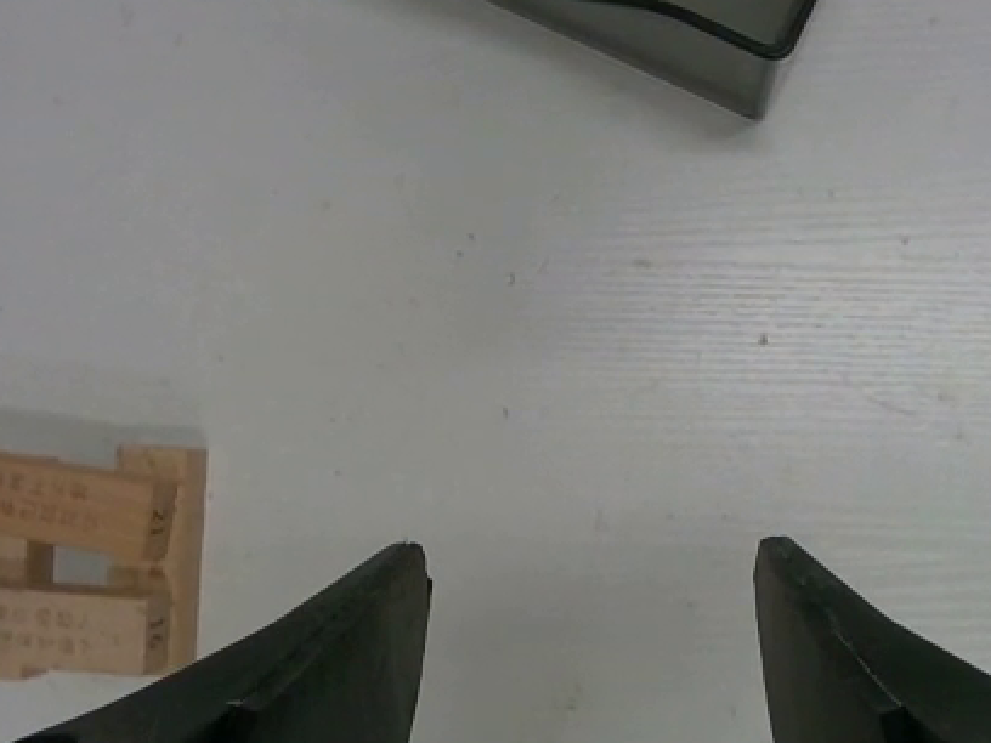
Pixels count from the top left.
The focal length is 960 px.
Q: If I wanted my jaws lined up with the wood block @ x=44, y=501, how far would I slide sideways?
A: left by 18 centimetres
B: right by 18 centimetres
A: A: left by 18 centimetres
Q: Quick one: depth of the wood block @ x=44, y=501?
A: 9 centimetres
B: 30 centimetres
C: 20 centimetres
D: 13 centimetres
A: B: 30 centimetres
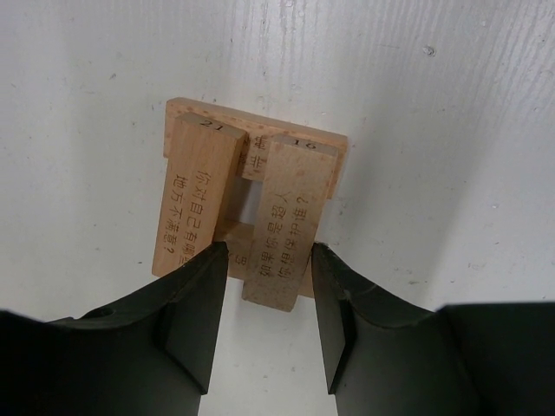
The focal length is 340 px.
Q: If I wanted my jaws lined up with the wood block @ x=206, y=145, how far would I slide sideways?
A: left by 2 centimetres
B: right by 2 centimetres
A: A: left by 2 centimetres
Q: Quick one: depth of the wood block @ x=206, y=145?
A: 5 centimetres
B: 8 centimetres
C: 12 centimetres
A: C: 12 centimetres
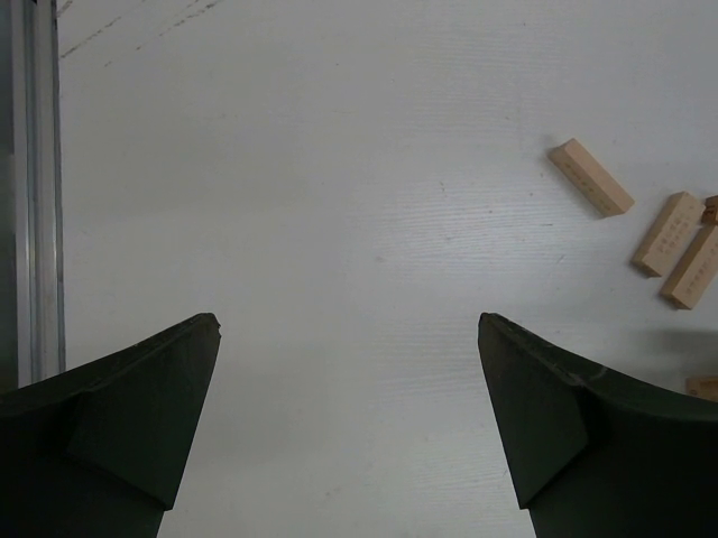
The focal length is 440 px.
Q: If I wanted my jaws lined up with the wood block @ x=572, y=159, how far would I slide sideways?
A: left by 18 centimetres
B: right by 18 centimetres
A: B: right by 18 centimetres
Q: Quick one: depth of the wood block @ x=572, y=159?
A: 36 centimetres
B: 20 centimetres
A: A: 36 centimetres
